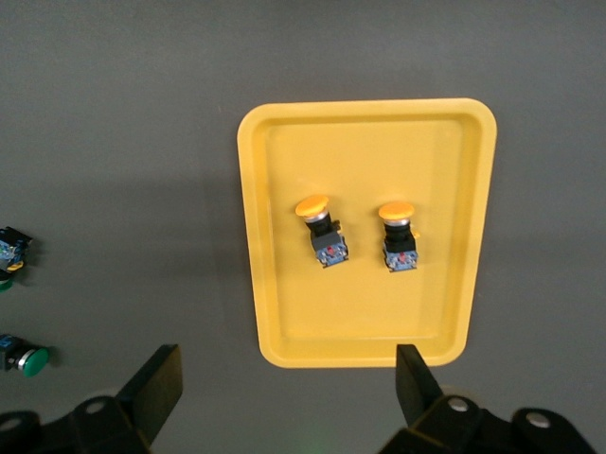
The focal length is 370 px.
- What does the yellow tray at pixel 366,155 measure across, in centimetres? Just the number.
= 26.4
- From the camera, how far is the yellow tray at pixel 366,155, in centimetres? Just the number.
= 40.9
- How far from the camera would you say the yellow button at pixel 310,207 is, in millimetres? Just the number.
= 400
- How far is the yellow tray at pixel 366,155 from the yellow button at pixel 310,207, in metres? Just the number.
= 0.087
